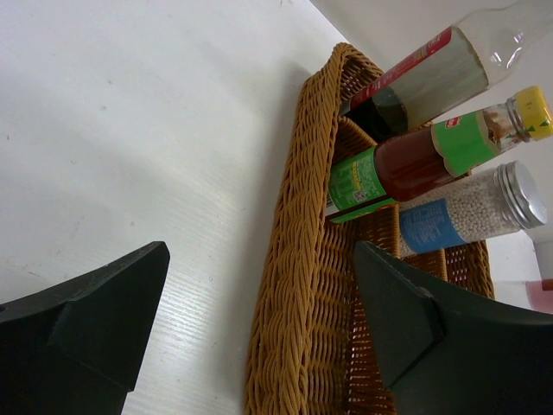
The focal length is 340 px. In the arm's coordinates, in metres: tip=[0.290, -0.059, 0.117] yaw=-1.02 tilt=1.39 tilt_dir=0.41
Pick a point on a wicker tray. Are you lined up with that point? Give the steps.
Wicker tray: at (309, 302)
Where the gripper would land if lowered straight down: (163, 292)
Error right in the image ≈ 0.071 m
Error up in the image ≈ -0.007 m
Image right, in the arm's axes = (cos(yaw), sin(yaw)) = (cos(-1.02), sin(-1.02)) = (0.523, -0.852)
Image up, in the arm's axes = (-sin(yaw), cos(yaw)) = (0.852, 0.523)
Move = error right · image right + error up · image up = 0.071 · (0.523, -0.852) + (-0.007) · (0.852, 0.523) = (0.031, -0.064) m
Target = tip + move = (0.290, -0.059) + (0.031, -0.064) = (0.321, -0.123) m
Distance to move = √(0.031² + (-0.064)²) = 0.071 m
Lined up (within 0.02 m)? 0.071 ≥ 0.02, so no
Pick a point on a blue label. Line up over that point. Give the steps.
Blue label: at (429, 231)
Where the gripper would land if lowered straight down: (163, 292)
Error right in the image ≈ 0.216 m
Error up in the image ≈ 0.075 m
Image right, in the arm's axes = (cos(yaw), sin(yaw)) = (cos(-1.02), sin(-1.02)) = (0.523, -0.852)
Image up, in the arm's axes = (-sin(yaw), cos(yaw)) = (0.852, 0.523)
Move = error right · image right + error up · image up = 0.216 · (0.523, -0.852) + 0.075 · (0.852, 0.523) = (0.177, -0.145) m
Target = tip + move = (0.290, -0.059) + (0.177, -0.145) = (0.467, -0.204) m
Distance to move = √(0.177² + (-0.145)²) = 0.229 m
Lined up before the move (within 0.02 m)? 0.229 ≥ 0.02, so no
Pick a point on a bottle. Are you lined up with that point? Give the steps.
Bottle: at (473, 55)
Where the gripper would land if lowered straight down: (163, 292)
Error right in the image ≈ 0.156 m
Error up in the image ≈ 0.180 m
Image right, in the arm's axes = (cos(yaw), sin(yaw)) = (cos(-1.02), sin(-1.02)) = (0.523, -0.852)
Image up, in the arm's axes = (-sin(yaw), cos(yaw)) = (0.852, 0.523)
Move = error right · image right + error up · image up = 0.156 · (0.523, -0.852) + 0.180 · (0.852, 0.523) = (0.235, -0.039) m
Target = tip + move = (0.290, -0.059) + (0.235, -0.039) = (0.525, -0.098) m
Distance to move = √(0.235² + (-0.039)²) = 0.238 m
Lined up (within 0.02 m)? 0.238 ≥ 0.02, so no
